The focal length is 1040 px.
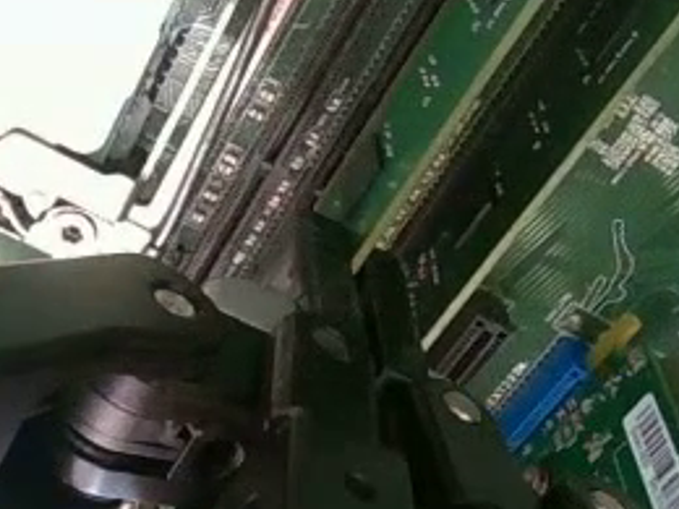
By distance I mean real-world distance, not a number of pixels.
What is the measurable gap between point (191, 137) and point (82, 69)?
21mm

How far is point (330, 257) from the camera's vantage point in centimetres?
15.3

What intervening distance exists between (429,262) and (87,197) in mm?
60

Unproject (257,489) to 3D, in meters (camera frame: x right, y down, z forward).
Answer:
(-0.008, 0.022, 0.098)

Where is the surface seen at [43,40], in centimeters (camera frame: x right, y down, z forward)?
(-4.7, -3.4, 16.3)

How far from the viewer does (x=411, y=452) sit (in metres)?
0.122

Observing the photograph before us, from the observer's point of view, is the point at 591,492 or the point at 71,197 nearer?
the point at 591,492

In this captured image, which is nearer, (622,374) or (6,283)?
(6,283)

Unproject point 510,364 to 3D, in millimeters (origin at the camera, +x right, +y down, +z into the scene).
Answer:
(32, 21, 200)

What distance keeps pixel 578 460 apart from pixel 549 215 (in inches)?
1.67

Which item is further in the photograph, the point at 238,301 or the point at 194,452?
the point at 238,301

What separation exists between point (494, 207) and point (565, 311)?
0.043 meters

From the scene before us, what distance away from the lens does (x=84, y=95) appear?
0.168m

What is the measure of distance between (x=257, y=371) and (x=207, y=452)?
0.013 metres

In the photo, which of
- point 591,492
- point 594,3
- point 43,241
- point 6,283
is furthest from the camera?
point 43,241

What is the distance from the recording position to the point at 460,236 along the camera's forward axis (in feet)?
0.540

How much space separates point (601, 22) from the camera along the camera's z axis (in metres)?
0.153

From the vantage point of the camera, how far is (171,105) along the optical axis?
0.562 feet

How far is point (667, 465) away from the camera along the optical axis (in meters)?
0.154

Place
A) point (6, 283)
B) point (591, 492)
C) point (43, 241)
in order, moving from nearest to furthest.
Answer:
point (6, 283)
point (591, 492)
point (43, 241)

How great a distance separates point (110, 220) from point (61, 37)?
0.034 metres

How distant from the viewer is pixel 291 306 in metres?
0.139

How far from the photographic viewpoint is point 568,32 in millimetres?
161
